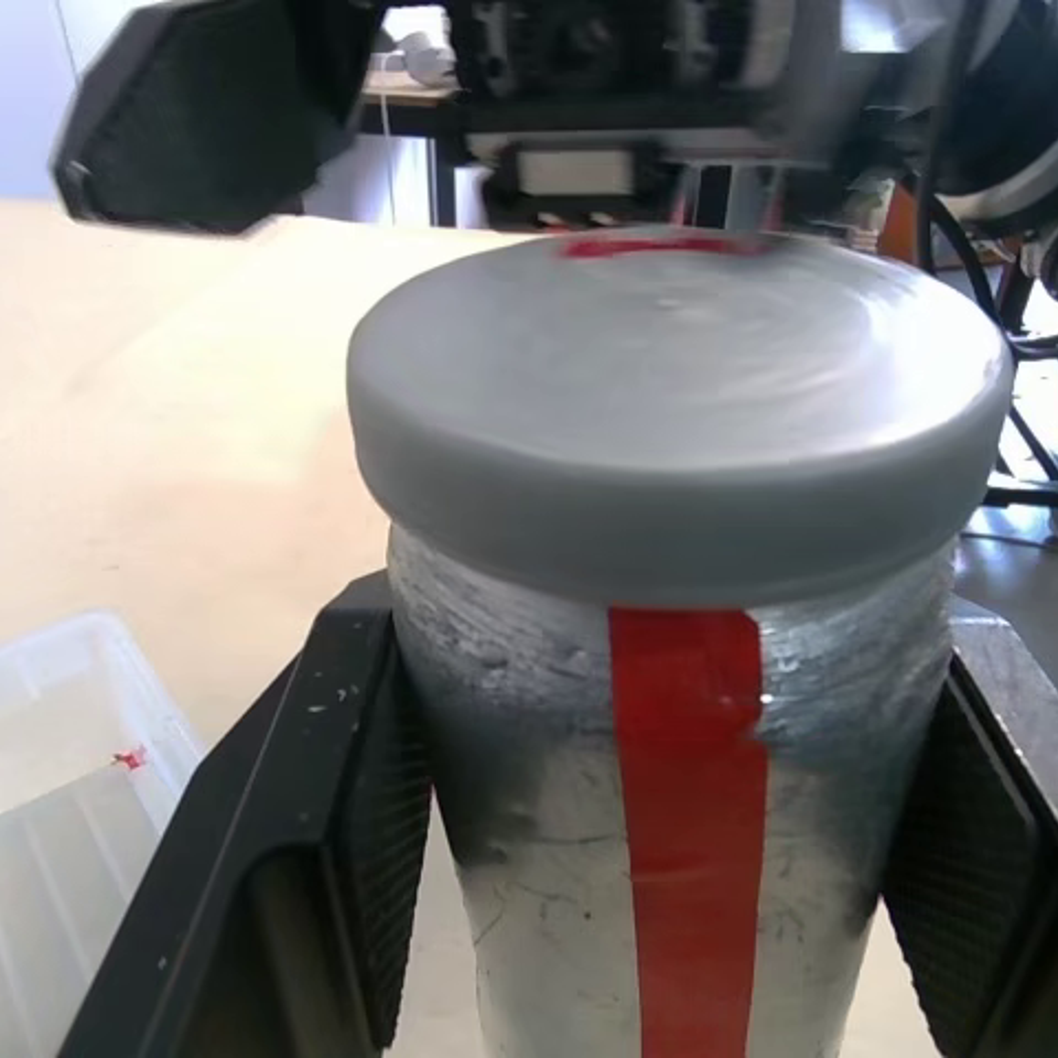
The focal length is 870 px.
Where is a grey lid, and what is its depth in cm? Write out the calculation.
Location: (560, 391)
Edges: (353, 422), (1001, 422)
Size in pixels = 1001 − 353 = 648 px
Physical size ≈ 4.5 cm
Depth = focal length × physical size ÷ size in pixels = 870 × 4.5 ÷ 648 = 6.0 cm
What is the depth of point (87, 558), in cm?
31.1
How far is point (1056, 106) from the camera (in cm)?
24.2
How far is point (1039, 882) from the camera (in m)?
0.06
